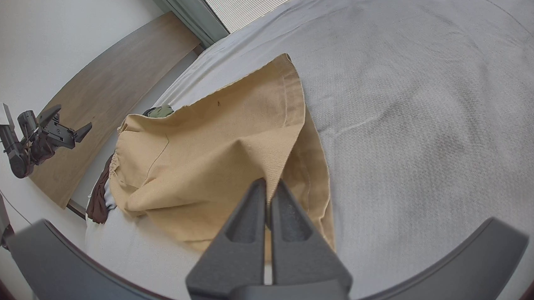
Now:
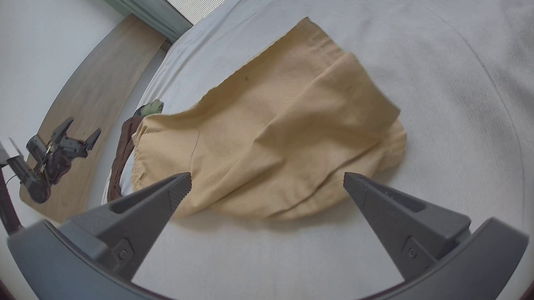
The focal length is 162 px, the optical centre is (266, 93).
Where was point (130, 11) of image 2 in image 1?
[170, 8]
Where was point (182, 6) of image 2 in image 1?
[222, 12]
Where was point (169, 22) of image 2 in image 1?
[207, 27]
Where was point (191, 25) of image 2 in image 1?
[228, 34]
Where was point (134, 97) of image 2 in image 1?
[154, 94]
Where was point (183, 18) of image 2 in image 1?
[222, 26]
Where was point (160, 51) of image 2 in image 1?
[192, 53]
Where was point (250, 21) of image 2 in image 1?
[289, 36]
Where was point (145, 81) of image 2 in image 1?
[169, 81]
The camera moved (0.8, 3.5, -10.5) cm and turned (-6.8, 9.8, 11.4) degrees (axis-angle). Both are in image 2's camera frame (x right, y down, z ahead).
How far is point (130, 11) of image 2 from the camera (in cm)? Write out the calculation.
Same point in image 1: (170, 8)
Lens distortion: too large to triangulate
Estimated depth ≈ 100.2 cm
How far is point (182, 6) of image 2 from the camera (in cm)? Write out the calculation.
Same point in image 1: (222, 12)
Lens distortion: too large to triangulate
Estimated depth ≈ 113.9 cm
